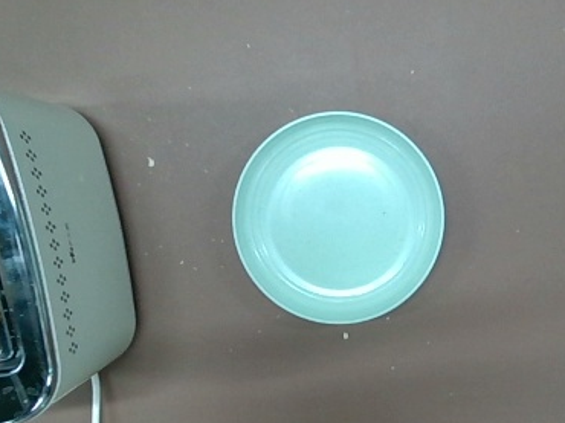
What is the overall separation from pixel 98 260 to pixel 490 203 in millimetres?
365

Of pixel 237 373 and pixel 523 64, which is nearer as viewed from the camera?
pixel 523 64

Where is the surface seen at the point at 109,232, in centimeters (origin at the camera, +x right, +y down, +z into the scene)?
(-15.6, 2.1, 56.2)

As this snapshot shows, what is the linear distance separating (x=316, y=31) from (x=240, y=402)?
1.220 ft

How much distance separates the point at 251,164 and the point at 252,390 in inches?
8.96

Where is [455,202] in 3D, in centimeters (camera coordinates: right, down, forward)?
(16.9, -0.9, 56.5)

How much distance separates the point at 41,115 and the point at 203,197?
15.9 centimetres

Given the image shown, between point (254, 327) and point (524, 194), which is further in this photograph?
point (254, 327)

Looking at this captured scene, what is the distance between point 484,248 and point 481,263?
1.5cm

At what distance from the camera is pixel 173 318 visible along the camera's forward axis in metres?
0.602

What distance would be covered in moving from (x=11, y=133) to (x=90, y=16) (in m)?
0.203

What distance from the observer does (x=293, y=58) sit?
57.7 centimetres

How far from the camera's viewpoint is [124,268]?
22.87 inches

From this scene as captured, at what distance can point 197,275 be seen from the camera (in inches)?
23.52

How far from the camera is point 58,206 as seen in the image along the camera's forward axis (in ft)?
1.566

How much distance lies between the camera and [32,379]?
0.434 m

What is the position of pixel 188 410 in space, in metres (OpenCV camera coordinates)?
(-0.096, 0.204, 0.606)

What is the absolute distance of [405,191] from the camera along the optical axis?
56.0 centimetres

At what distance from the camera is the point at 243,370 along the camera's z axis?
1.958ft

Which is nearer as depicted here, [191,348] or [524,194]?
[524,194]

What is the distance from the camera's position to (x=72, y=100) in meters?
0.603
